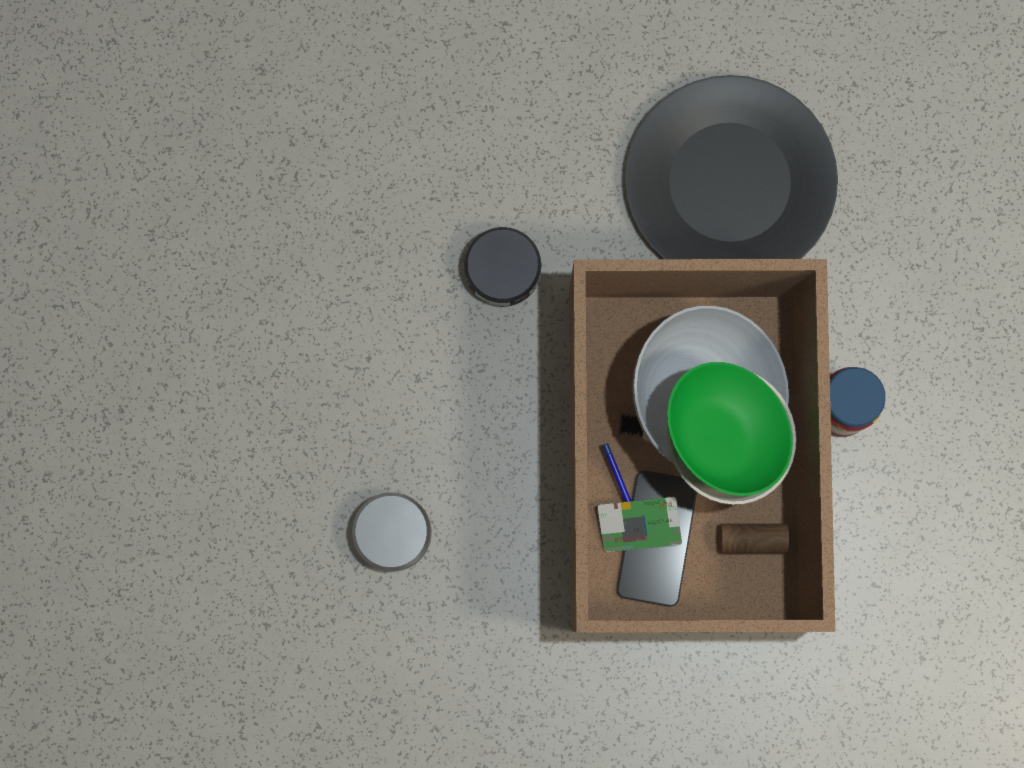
the jar at x=854, y=400 camera distance (m) = 2.03
distance between pixel x=657, y=610 and the jar at x=854, y=400 (m) = 0.31
3D dist pixel x=76, y=327 to the cylinder at x=754, y=538 (m) = 0.78
lens-to-pixel x=597, y=323 distance (m) = 2.14
depth reading for the bowl at x=729, y=429 (m) = 2.01
camera-to-card at x=640, y=524 distance (m) = 2.10
distance the card at x=640, y=524 to the bowl at x=729, y=429 (m) = 0.16
estimated depth of the cylinder at x=754, y=538 (m) = 2.08
